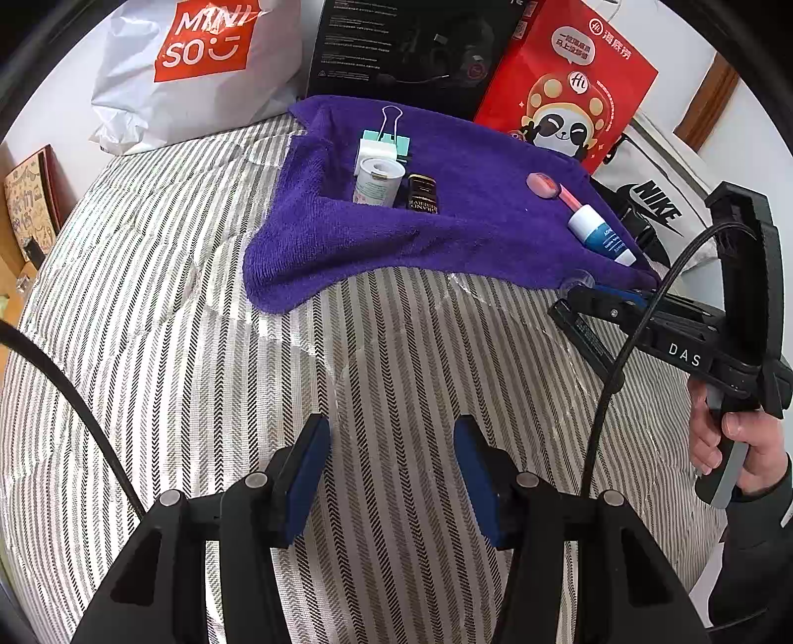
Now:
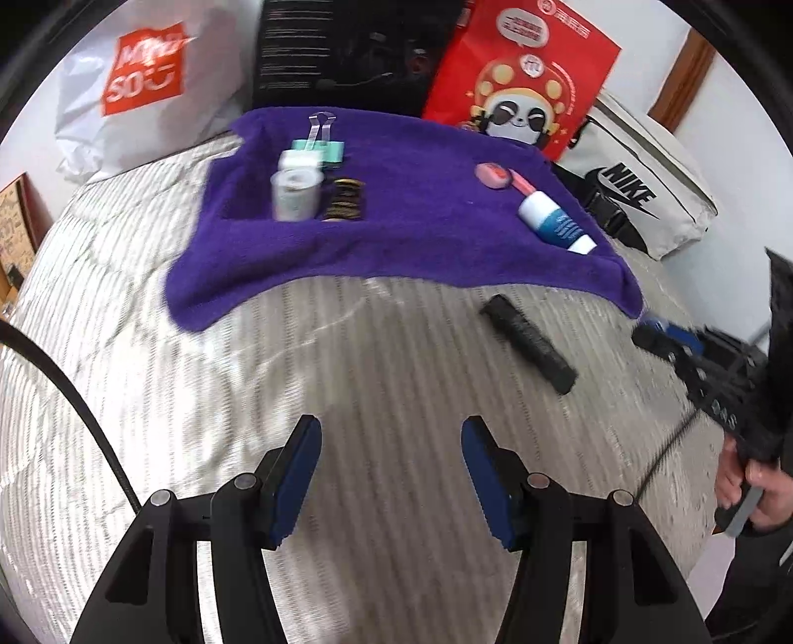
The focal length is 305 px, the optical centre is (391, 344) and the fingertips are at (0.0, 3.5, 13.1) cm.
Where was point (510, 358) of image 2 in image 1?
[572, 358]
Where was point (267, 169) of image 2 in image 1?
[339, 155]
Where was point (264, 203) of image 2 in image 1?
[341, 189]
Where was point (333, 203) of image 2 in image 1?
[414, 197]
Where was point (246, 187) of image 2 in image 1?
[327, 169]
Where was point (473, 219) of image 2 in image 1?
[528, 226]
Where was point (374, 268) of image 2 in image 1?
[457, 264]
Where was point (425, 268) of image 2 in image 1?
[501, 268]
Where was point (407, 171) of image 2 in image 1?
[465, 173]
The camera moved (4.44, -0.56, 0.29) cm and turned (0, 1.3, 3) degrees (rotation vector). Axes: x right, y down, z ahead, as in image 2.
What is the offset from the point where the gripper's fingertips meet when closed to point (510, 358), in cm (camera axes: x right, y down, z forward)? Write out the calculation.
Same point in image 1: (572, 358)
Lens distortion: too large to triangulate
Depth ≈ 18.1 cm
Right of the camera ≈ 7.5 cm
Down from the camera ≈ 0.9 cm
Offset = (right, down, depth) - fingertips = (7.5, 0.9, 18.1) - (0.0, 3.5, 13.1) = (7.5, -2.6, 5.0) cm
Between the fingers? no
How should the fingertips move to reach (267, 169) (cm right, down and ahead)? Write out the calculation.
Same point in image 1: (339, 155)
Lens distortion: too large to triangulate
Depth ≈ 19.5 cm
Right of the camera ≈ -9.7 cm
Down from the camera ≈ -13.6 cm
Offset = (right, down, depth) - fingertips = (-9.7, -13.6, 19.5) - (0.0, 3.5, 13.1) = (-9.7, -17.1, 6.4) cm
Between the fingers? no
